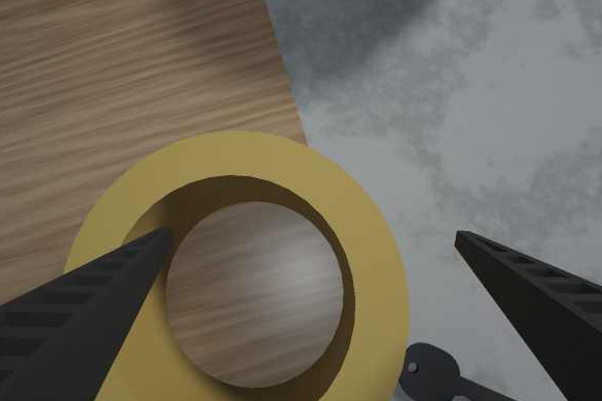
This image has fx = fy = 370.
Input: Nearer to the end effector: the key or the point at (421, 68)? Return JSON.
Output: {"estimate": "key"}
Input: Nearer to the end effector: the point at (141, 138) or the roll of tape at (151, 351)? Return JSON.
Output: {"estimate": "roll of tape"}
Input: Measure the gap from the fingertips to the point at (436, 44). Give it in cm. Return JSON.
Output: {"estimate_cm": 11.6}
